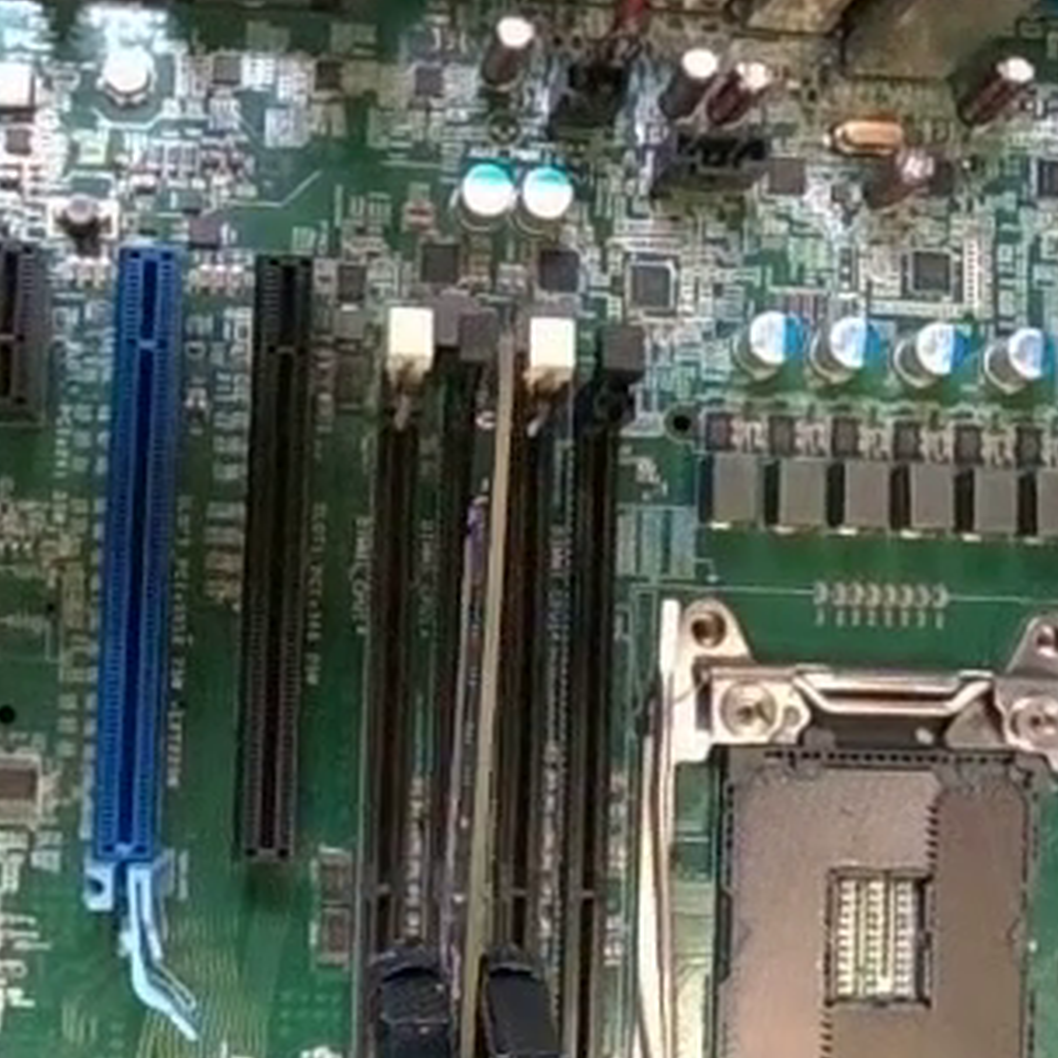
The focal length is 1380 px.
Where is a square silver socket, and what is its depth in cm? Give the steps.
Location: (874, 916)
Edges: (729, 933), (1016, 939)
Apparent size = √((1016 − 729)² + (939 − 933)²) = 287 px
Physical size ≈ 4.6 cm
Depth = focal length × physical size / apparent size = 1380 × 4.6 / 287 = 22.1 cm
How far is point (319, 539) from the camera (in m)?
0.210
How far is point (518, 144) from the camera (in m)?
0.216
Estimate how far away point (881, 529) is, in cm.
21.2
